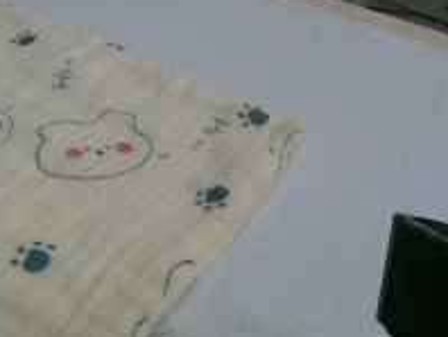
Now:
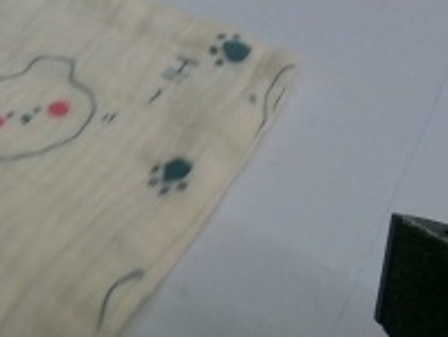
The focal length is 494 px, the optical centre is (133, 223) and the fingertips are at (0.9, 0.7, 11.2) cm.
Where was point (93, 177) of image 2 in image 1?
[154, 195]
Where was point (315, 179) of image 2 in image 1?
[321, 209]
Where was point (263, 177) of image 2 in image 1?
[281, 204]
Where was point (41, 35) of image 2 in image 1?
[109, 95]
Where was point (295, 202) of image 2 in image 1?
[306, 223]
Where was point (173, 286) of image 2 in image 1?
[214, 274]
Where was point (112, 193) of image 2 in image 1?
[168, 207]
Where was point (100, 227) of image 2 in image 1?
[161, 228]
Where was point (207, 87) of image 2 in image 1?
[237, 140]
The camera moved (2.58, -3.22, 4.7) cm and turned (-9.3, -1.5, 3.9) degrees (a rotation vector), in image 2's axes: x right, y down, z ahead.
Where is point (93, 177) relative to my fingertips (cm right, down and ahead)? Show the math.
In image 1: (154, 195)
Lens distortion: small
Without the rotation = (154, 195) rotated by (9.3, 1.5, -3.9) degrees = (163, 111)
Disparity in x = 163 - 93 = 70 px
Pixels from centre = 163 - 133 = 30 px
Depth = (focal length * move right - pixels from centre * move ahead) / disparity = (494 * 2.58 - 30 * 4.7) / 70 = (1274.52 - 141) / 70 = 1133.52 / 70 = 16.2 cm
Right of the camera = (x - centre x) * depth / focal length = (93 - 133) * 16.2 / 494 = -1.3 cm
Down from the camera = (y - centre y) * depth / focal length = (177 - 223) * 16.2 / 494 = -1.5 cm
From the fingertips = (right, down, depth) - fingertips = (-1.3, -1.5, 16.2) - (0.9, 0.7, 11.2) = (-2.2, -2.2, 5.0) cm
If I closed now, would that point be between the fingertips? no
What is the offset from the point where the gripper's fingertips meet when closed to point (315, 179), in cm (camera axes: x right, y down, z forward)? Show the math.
In image 1: (321, 209)
Lens distortion: small
Without the rotation = (321, 209) rotated by (9.3, 1.5, -3.9) degrees = (336, 113)
Disparity in y = 113 - 179 = -66 px
Pixels from centre = 113 - 223 = -110 px
Depth = (focal length * move down - pixels from centre * move ahead) / disparity = (494 * (-3.22) - (-110) * 4.7) / (-66) = (-1590.68 - (-517)) / (-66) = -1073.68 / (-66) = 16.3 cm
Right of the camera = (x - centre x) * depth / focal length = (315 - 133) * 16.3 / 494 = 6.0 cm
Down from the camera = (y - centre y) * depth / focal length = (179 - 223) * 16.3 / 494 = -1.5 cm
From the fingertips = (right, down, depth) - fingertips = (6.0, -1.5, 16.3) - (0.9, 0.7, 11.2) = (5.1, -2.2, 5.1) cm
If I closed now, would that point be between the fingertips? no
